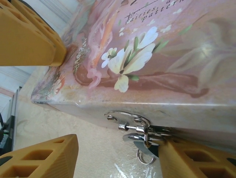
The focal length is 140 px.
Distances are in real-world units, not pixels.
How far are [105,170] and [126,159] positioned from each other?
0.098 ft

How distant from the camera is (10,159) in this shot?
0.206 ft

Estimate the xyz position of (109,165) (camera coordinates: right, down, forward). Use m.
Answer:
(-0.010, 0.077, 0.146)

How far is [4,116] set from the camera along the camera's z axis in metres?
0.567

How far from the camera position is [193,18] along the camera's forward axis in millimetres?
49

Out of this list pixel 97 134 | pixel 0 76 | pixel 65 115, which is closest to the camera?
pixel 97 134

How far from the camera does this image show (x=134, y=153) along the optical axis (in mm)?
133

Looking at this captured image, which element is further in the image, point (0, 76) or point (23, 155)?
point (0, 76)

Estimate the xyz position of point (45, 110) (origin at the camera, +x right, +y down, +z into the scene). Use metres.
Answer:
(-0.165, 0.049, 0.321)

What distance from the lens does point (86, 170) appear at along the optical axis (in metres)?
0.163

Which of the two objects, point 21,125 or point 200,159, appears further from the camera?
point 21,125

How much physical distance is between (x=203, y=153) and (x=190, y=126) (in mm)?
33

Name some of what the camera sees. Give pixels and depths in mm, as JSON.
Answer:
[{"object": "silver hasp", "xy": [130, 120], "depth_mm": 61}, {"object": "pink tin", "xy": [177, 55], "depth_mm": 47}]

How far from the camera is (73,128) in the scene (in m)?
0.217

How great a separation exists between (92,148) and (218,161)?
0.139m

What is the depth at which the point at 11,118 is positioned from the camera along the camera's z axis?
447 millimetres

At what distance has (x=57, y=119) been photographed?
0.867ft

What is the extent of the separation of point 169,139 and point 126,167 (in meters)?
0.071
